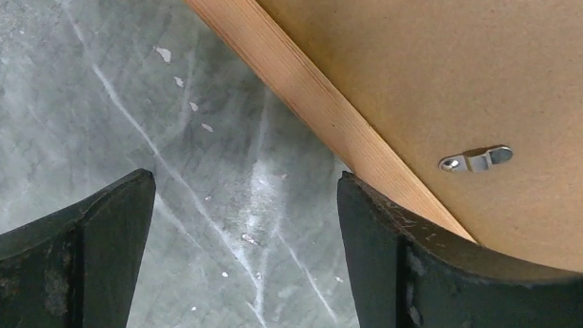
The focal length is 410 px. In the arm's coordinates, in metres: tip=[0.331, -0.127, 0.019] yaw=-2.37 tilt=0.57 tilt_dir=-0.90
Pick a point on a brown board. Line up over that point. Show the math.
Brown board: pixel (471, 10)
Spot straight below the gripper: (243, 168)
Gap right in the picture: about 0.076 m
Gap up in the picture: about 0.059 m
Picture right, in the arm's axes = (cos(yaw), sin(yaw)) = (cos(-2.37), sin(-2.37)) = (-0.717, -0.697)
Picture up, in the arm's axes = (-sin(yaw), cos(yaw)) = (0.697, -0.717)
Move = gap right * picture right + gap up * picture up = 0.076 * (-0.717, -0.697) + 0.059 * (0.697, -0.717) = (-0.013, -0.095) m
Target = tip + move = (0.331, -0.127) + (-0.013, -0.095) = (0.318, -0.222) m
Length of the move = sqrt((-0.013)^2 + (-0.095)^2) = 0.096 m
Lined up already (within 0.02 m)? 0.096 >= 0.02, so no
